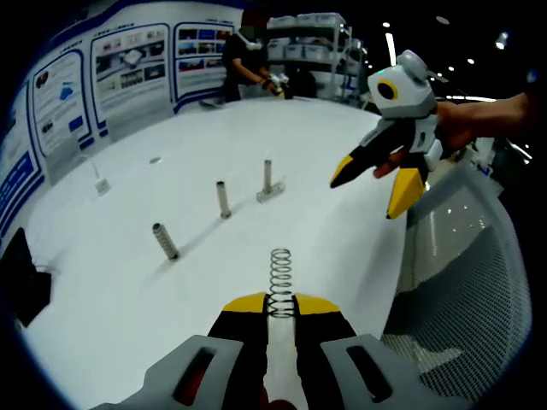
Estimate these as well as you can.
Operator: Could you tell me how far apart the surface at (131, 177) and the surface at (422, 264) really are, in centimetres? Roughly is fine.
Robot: It's about 67 centimetres.
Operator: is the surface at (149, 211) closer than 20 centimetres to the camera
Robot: no
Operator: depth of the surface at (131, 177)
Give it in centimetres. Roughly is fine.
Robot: It's roughly 35 centimetres from the lens.
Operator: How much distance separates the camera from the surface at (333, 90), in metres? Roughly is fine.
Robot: Maybe 1.88 metres.
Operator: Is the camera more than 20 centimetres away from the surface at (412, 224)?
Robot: yes
